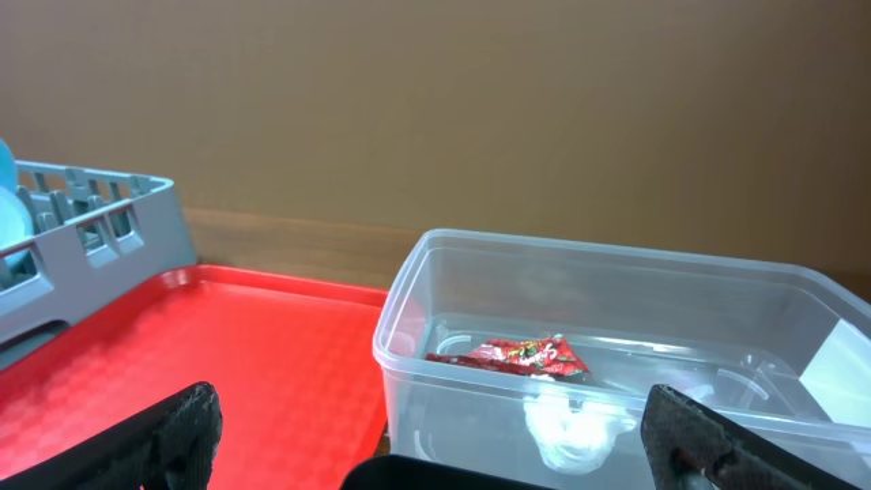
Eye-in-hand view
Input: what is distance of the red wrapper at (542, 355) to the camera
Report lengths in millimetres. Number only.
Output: 373
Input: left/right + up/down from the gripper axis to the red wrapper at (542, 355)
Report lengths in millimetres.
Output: right: 92 and down: 170
